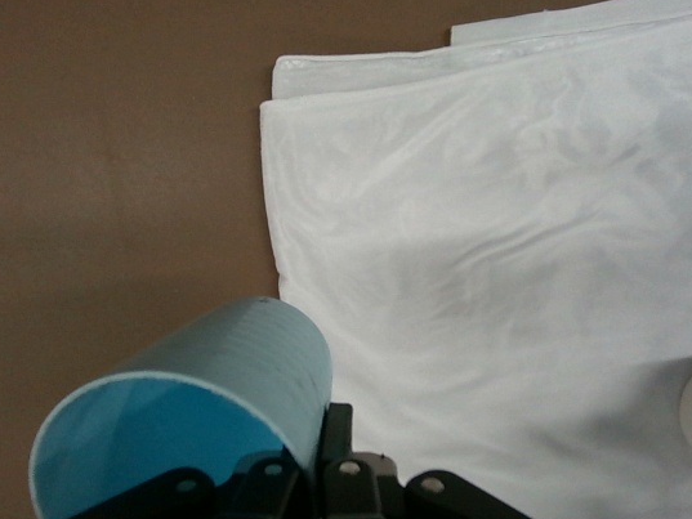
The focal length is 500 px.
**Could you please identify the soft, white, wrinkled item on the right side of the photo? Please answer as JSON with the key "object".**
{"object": "folded cloth"}

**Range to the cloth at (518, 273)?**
34.4 centimetres

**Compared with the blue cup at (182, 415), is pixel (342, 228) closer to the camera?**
no

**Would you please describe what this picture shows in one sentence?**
A black gripper is at a pale blue, hollow cylinder that looks like a cup, beside folded white fabric on a brown surface.

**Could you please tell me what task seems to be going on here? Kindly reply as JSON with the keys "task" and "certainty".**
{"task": "handling a light blue, cup-like cylinder with a gripper, perhaps to pick it up or put it down", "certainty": "moderate"}

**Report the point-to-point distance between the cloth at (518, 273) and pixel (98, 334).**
30.6 centimetres

